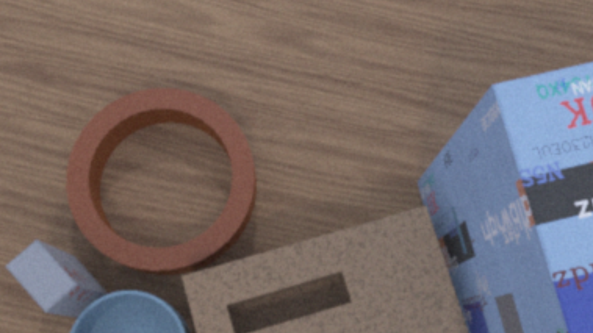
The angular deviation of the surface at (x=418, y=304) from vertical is 90°.
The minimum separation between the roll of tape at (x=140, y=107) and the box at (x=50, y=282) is 14 mm.
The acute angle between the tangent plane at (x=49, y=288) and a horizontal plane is 0°.
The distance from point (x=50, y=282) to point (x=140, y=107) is 109 mm.
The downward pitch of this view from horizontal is 75°.
